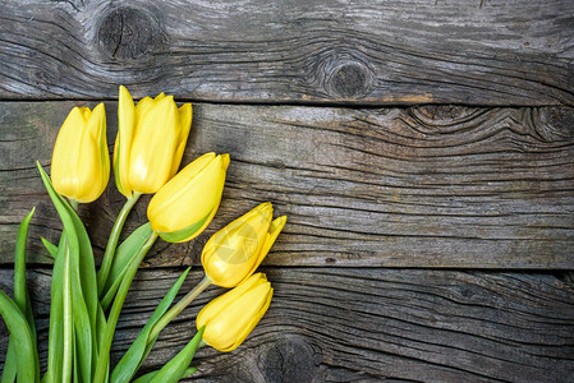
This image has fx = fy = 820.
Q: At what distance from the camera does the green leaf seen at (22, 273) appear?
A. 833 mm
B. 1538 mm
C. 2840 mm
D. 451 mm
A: D
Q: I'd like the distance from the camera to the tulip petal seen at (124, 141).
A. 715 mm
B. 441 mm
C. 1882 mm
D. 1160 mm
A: B
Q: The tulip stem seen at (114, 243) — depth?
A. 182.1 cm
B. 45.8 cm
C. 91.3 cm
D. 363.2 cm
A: B
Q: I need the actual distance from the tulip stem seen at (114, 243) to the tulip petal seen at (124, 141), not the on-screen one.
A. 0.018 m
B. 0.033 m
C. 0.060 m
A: C
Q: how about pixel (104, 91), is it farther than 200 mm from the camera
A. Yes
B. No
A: A
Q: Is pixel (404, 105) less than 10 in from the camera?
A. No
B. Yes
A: A
